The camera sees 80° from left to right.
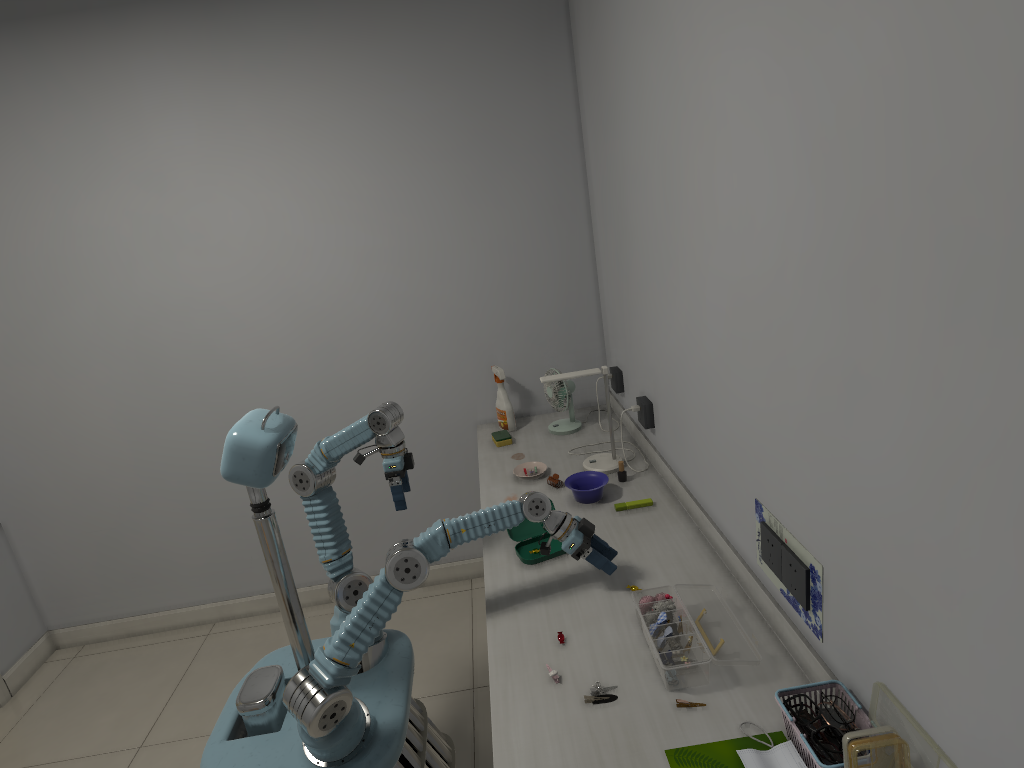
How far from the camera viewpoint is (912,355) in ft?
2.380

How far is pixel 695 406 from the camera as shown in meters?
1.554

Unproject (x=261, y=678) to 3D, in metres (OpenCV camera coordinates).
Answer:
(-0.648, 0.762, 1.585)

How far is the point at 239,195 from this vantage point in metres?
2.357

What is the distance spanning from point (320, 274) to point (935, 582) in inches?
88.45

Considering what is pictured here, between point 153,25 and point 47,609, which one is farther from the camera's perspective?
point 47,609

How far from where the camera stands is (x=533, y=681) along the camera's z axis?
3.986ft

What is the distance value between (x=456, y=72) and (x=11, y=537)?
2.724 metres

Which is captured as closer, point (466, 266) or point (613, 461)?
point (613, 461)

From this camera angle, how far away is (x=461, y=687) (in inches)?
88.17

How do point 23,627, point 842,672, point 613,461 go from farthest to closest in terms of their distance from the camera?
point 23,627, point 613,461, point 842,672

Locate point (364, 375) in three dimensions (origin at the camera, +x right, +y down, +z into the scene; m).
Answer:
(-0.623, -0.036, 2.587)

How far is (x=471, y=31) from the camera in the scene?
2258mm

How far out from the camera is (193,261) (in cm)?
241.1

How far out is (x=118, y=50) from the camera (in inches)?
86.38

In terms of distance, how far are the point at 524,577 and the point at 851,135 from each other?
118.8cm

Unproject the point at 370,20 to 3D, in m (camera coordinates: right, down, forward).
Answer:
(-0.514, -1.320, 2.225)

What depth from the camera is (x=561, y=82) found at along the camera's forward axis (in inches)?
91.65

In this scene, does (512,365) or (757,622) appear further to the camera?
(512,365)

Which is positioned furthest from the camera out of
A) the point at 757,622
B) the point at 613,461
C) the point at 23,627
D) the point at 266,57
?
the point at 23,627

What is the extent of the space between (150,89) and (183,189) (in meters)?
0.354

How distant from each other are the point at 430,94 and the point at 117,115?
1.149 m

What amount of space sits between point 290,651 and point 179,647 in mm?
1304
